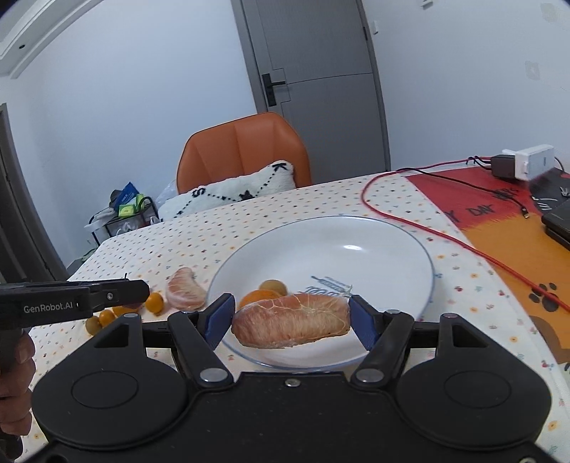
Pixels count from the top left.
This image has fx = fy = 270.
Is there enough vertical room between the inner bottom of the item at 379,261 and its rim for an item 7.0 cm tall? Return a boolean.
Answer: False
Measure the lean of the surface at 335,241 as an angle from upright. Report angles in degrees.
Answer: 50 deg
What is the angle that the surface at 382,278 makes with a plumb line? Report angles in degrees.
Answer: 72 deg
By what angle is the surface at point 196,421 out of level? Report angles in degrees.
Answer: 22 deg
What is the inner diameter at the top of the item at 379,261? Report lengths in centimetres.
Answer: 19.5 cm
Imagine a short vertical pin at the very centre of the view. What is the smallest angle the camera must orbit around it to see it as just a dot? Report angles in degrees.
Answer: 63 deg
